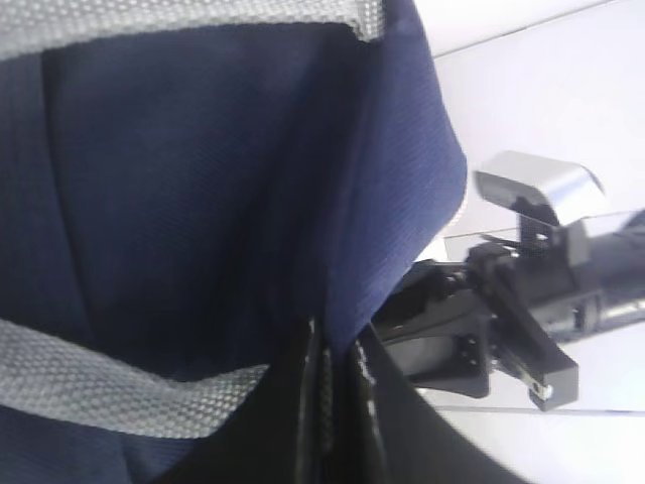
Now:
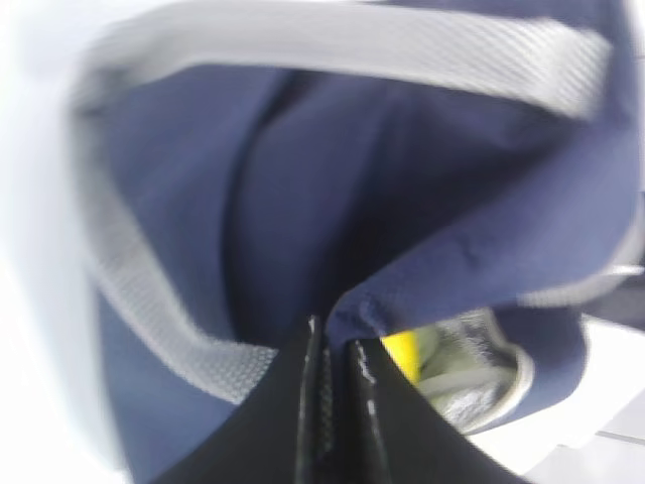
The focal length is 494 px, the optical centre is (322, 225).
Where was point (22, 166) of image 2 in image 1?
out of view
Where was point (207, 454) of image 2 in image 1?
on the gripper
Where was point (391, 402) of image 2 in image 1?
on the gripper
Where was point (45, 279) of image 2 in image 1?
out of view
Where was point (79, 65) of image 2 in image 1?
out of view
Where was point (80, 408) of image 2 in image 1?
out of view
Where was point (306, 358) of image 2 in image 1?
on the gripper
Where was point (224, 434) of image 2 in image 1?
on the gripper
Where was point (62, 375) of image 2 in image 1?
out of view
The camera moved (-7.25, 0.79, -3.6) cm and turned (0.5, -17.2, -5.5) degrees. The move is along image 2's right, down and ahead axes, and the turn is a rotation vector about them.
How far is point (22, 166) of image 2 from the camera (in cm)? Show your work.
Same point in image 1: out of view, so can't triangulate
Estimated depth ≈ 22.1 cm
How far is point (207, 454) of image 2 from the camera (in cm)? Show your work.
Same point in image 1: it moves with the camera, so can't triangulate
Estimated depth ≈ 6.6 cm
